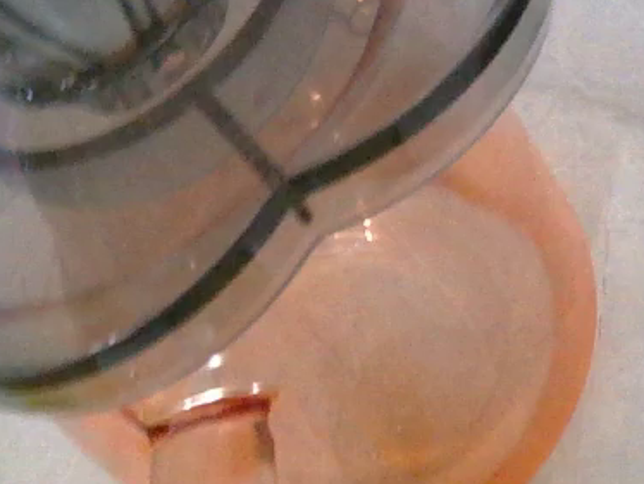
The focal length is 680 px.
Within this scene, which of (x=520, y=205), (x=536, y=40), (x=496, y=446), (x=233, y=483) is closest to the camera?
(x=233, y=483)

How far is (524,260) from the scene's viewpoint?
0.138m

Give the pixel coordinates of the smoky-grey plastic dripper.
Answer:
[181, 117]

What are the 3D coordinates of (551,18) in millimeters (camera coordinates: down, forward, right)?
(-57, 177, 58)

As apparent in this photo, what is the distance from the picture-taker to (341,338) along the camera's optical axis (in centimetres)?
14.0

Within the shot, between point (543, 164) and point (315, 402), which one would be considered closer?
point (315, 402)

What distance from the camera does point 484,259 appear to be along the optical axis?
14.0 centimetres

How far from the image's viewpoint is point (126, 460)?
15.2 cm

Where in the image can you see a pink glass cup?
[438,378]

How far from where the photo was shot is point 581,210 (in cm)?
14.6

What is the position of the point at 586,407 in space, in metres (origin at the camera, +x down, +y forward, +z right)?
(0.030, 0.124, 0.048)

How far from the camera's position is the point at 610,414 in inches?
4.82

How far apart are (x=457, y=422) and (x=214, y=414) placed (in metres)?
0.069

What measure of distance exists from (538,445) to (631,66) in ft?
0.304

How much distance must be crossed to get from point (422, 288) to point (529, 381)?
0.093 feet

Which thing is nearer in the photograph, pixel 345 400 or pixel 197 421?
pixel 197 421

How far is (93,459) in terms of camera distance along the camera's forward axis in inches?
6.21

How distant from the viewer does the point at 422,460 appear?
122mm

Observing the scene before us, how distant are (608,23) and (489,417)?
105mm
